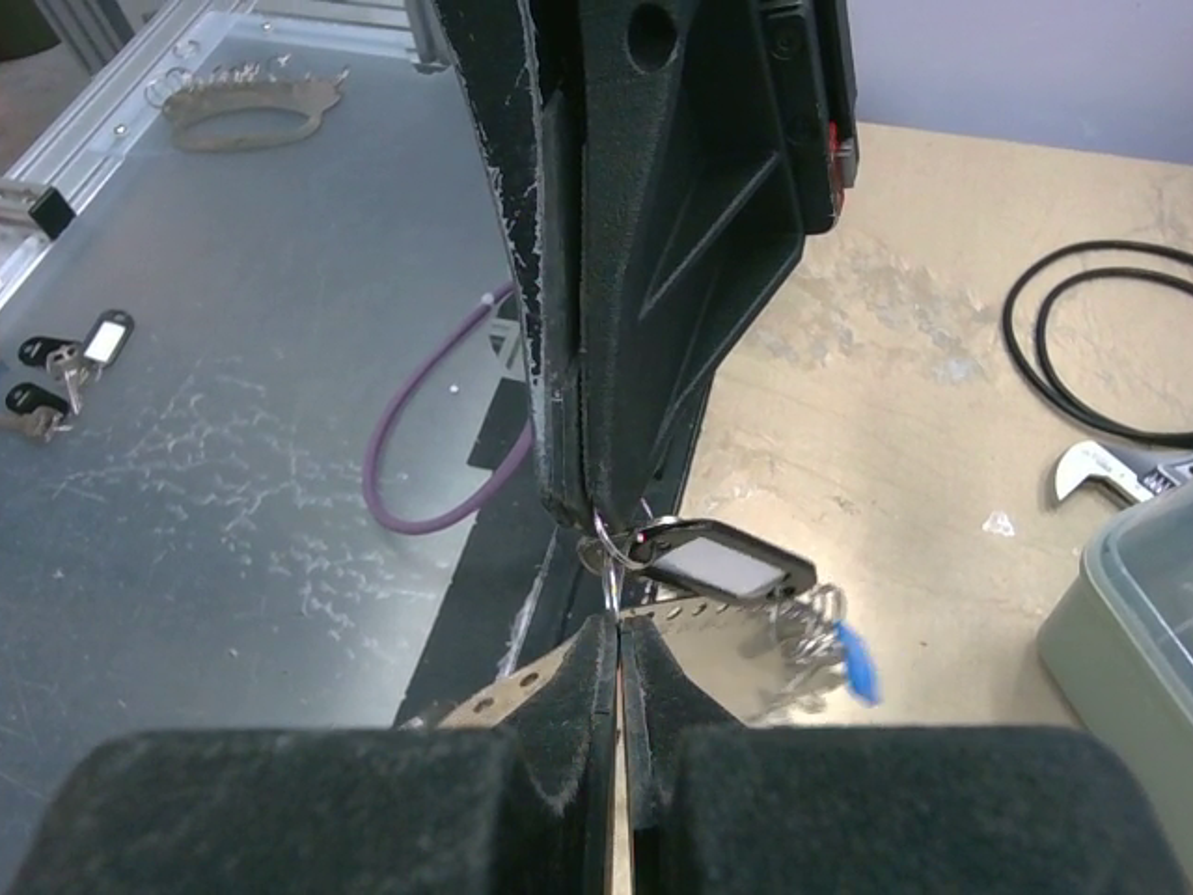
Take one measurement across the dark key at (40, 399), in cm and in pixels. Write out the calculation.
Physical span: about 4.1 cm
Endpoints: (4, 399), (66, 399)
Span in pixels = 66 - 4 = 62 px
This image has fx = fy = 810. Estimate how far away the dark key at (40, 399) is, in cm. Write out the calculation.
Depth = focal length * physical span / span in pixels = 810 * 4.1 / 62 = 53.6 cm
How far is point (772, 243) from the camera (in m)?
0.175
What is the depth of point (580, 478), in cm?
14.6
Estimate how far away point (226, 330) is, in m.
0.555
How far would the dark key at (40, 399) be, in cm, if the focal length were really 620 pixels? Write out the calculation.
Depth = focal length * physical span / span in pixels = 620 * 4.1 / 62 = 41.0 cm
